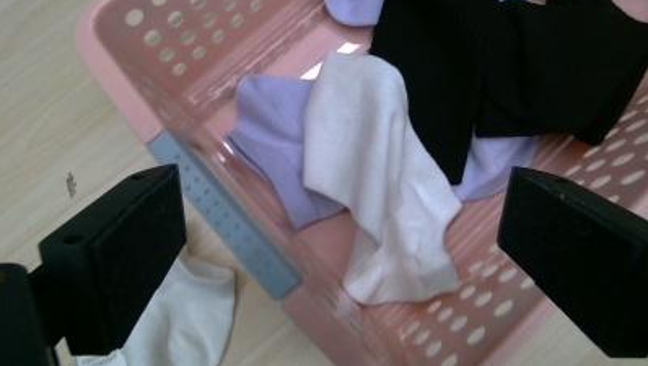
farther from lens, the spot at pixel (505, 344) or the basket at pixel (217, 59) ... the basket at pixel (217, 59)
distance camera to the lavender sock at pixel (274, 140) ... 21 cm
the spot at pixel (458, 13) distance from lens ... 20 cm
